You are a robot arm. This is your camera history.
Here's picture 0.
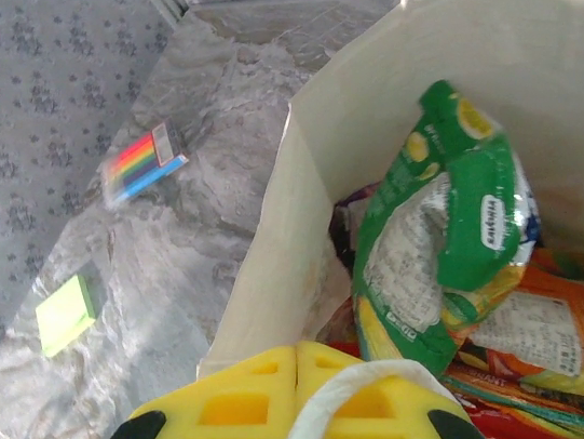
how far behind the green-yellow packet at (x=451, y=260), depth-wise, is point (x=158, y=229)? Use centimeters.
38.8 centimeters
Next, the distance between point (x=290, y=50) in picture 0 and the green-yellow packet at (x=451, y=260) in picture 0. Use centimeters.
50.7 centimeters
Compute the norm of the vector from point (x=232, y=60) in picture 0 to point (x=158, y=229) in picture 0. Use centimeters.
28.6 centimeters
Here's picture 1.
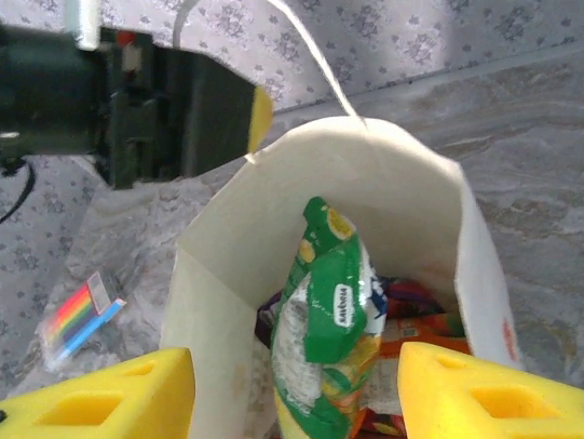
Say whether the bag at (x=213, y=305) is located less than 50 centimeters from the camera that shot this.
yes
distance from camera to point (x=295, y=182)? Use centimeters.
27.5 centimeters
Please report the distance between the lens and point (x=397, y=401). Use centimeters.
25.0 centimeters
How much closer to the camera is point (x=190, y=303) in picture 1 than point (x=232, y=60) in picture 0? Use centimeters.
39.3 centimeters
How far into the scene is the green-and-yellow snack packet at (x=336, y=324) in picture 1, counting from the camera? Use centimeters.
20.7 centimeters
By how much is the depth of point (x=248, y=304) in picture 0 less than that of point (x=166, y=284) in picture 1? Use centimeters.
39.8 centimeters
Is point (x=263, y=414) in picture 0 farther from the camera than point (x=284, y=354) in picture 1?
no
